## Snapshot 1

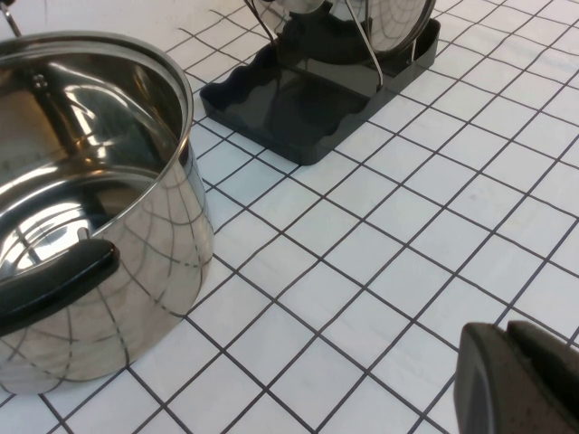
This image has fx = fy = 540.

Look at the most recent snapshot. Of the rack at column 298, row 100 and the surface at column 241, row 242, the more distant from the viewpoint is the rack at column 298, row 100.
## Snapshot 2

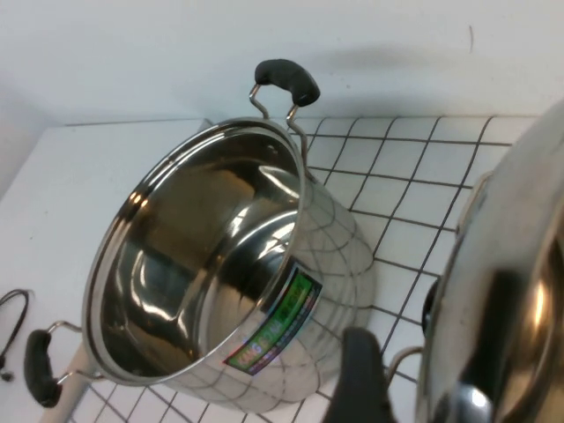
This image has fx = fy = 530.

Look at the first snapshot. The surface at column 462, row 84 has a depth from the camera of 52.1 cm.
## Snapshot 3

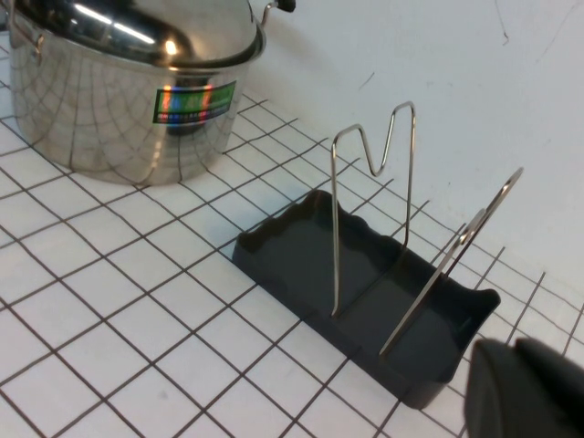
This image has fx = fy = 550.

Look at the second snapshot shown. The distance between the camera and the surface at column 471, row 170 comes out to 45.1 cm.
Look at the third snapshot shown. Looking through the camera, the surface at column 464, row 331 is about 49.5 cm away.
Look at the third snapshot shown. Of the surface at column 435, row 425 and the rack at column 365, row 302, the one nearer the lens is the surface at column 435, row 425.
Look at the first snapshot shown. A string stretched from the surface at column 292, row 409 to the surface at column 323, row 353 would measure 4.1 cm.
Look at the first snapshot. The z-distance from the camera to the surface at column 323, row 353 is 35.0 cm.
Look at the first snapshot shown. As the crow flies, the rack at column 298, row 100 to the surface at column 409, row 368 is 29.4 cm.
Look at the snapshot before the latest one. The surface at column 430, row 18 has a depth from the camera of 39.5 cm.
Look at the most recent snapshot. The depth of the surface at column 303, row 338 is 44.0 cm.
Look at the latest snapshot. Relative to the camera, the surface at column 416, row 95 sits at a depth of 61.5 cm.
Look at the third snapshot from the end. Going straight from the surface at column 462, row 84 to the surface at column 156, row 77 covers 29.5 cm.
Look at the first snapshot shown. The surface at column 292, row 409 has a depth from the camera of 32.8 cm.
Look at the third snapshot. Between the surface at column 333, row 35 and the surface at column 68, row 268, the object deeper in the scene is the surface at column 333, row 35.
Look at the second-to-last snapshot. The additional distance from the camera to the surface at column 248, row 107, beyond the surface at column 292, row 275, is 31.9 cm.
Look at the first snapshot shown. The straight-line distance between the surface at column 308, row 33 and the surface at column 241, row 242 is 21.6 cm.
